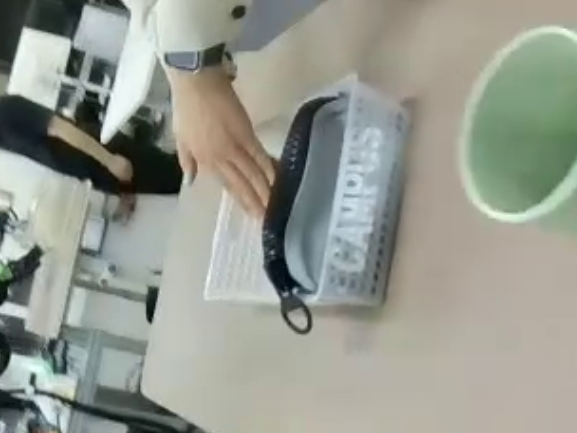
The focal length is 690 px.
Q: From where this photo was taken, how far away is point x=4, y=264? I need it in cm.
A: The depth is 106.9 centimetres.
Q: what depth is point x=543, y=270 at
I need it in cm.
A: Approximately 46.0 centimetres.
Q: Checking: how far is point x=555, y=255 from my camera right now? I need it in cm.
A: Maybe 45.5 centimetres.
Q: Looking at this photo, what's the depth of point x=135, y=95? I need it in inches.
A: It's 78.3 inches away.
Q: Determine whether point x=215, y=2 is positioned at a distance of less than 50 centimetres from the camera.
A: Nope.
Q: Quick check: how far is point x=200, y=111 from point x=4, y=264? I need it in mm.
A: They're about 571 millimetres apart.
